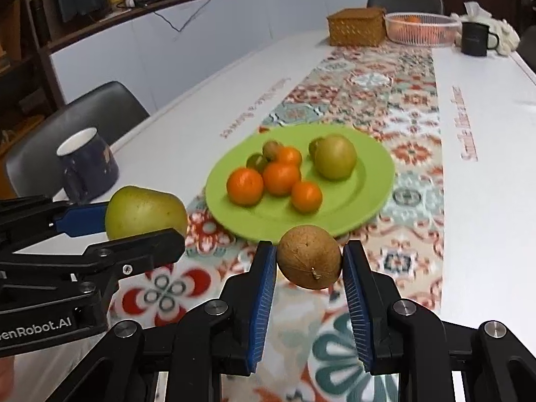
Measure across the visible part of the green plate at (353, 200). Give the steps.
Actual span ≈ 21.4 cm
Opposite edges: (205, 193), (394, 171)
Span in pixels = √((394 - 205)² + (193 - 171)²) = 190 px
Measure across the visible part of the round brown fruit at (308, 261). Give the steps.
Actual span ≈ 2.6 cm
Opposite edges: (308, 225), (308, 288)
Span in pixels = 288 - 225 = 63 px
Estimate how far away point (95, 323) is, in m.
0.076
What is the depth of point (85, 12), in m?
1.011
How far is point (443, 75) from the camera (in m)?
0.629
